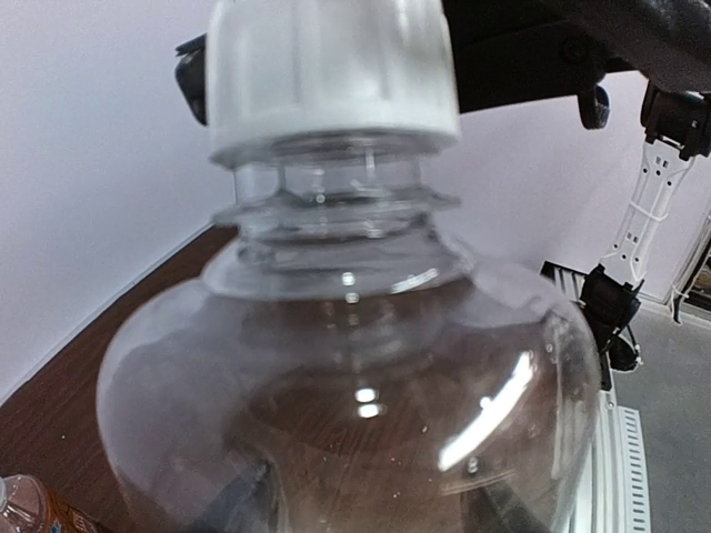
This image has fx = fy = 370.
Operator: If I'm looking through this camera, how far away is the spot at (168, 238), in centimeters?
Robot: 66.5 cm
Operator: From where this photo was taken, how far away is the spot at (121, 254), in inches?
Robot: 22.0 in
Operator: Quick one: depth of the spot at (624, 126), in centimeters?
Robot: 50.9 cm
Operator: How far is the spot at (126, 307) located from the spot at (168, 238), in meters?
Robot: 0.187 m
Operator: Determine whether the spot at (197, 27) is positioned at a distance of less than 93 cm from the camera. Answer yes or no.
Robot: yes
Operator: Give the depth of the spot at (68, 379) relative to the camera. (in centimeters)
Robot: 39.7 cm
